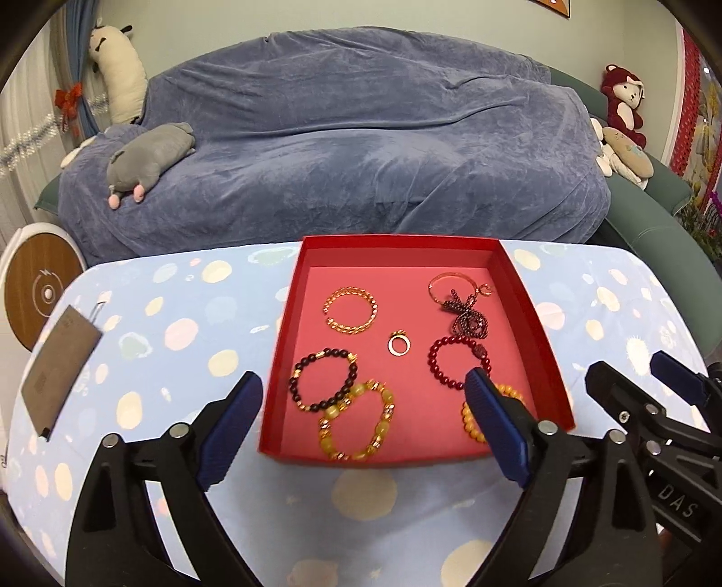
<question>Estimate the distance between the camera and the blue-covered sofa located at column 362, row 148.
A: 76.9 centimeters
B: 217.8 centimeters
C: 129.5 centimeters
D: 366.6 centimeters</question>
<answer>A</answer>
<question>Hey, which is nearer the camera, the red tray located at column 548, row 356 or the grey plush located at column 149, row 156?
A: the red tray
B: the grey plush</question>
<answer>A</answer>
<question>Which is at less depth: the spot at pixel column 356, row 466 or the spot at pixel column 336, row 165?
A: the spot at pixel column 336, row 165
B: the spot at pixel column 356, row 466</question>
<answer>B</answer>
